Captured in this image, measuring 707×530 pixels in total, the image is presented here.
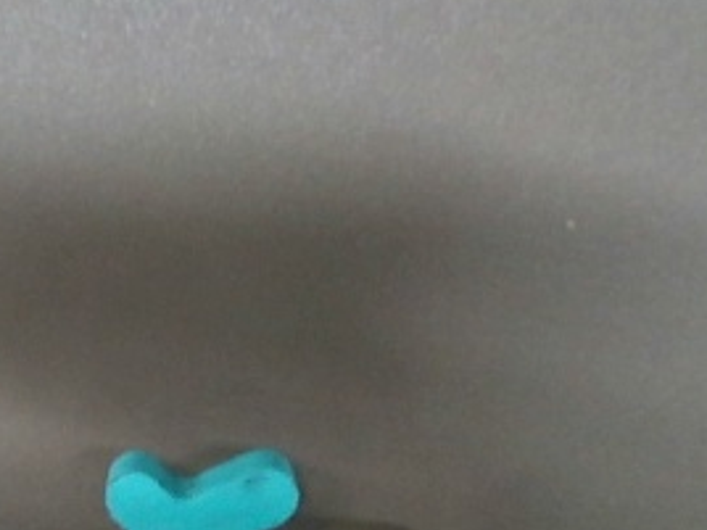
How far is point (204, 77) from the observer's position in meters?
0.141

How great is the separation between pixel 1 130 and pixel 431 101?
0.061 metres

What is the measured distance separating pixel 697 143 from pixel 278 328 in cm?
6.6

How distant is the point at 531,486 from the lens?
159 millimetres

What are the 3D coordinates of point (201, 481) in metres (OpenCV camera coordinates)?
(-0.022, 0.031, 0.149)

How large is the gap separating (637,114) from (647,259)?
0.021 meters

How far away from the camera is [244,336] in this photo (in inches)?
5.86

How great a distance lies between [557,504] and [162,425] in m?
0.061

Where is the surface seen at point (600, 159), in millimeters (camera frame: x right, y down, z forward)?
(35, -15, 151)

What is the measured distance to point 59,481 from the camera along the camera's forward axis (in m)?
0.149

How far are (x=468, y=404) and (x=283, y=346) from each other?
0.095 feet

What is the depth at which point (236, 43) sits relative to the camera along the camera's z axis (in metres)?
0.140

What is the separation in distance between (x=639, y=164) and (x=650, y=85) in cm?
1.1

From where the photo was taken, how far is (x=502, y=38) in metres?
0.145

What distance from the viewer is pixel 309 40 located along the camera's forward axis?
0.465 feet

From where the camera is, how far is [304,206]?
0.146 m

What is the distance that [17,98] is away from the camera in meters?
0.138

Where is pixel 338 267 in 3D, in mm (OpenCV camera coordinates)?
(-2, 0, 149)
